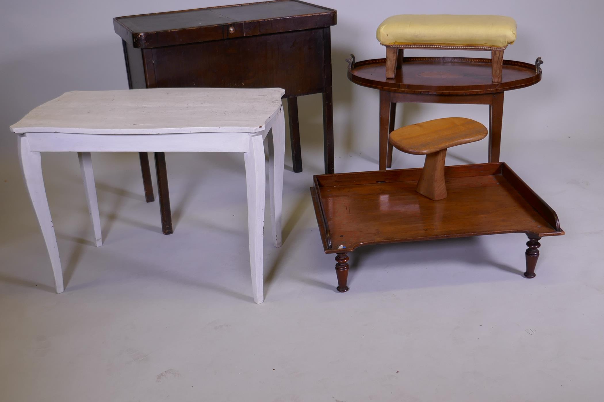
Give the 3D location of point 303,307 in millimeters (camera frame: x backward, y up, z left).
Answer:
(-1703, -325, -3)

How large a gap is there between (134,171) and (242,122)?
1431mm

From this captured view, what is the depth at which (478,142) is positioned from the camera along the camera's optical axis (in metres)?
3.00

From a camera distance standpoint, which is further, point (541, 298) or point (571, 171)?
point (571, 171)

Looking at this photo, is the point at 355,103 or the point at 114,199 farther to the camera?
the point at 355,103

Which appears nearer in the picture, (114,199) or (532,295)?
(532,295)

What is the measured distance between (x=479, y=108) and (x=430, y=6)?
0.65 m

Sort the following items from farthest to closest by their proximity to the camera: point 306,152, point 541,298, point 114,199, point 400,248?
point 306,152, point 114,199, point 400,248, point 541,298

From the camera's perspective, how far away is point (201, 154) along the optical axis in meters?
2.98

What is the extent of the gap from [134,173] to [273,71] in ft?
3.37

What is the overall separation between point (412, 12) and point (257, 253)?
190cm

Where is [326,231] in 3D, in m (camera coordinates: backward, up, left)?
(-1.73, -0.09, -0.08)

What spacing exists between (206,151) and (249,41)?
2.16 feet

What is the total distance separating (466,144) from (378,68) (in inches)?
31.2

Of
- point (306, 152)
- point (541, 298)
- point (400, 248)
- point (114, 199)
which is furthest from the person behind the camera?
point (306, 152)

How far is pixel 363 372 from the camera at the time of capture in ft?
4.72

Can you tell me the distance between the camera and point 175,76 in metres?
1.99

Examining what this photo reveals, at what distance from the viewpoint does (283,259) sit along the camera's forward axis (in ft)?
6.46

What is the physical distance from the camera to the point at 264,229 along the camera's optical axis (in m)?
2.16

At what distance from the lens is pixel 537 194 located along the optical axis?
6.28 ft

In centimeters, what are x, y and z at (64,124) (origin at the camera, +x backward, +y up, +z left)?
(-154, 21, 65)

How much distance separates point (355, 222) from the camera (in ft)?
6.15

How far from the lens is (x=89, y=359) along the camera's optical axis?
152 cm
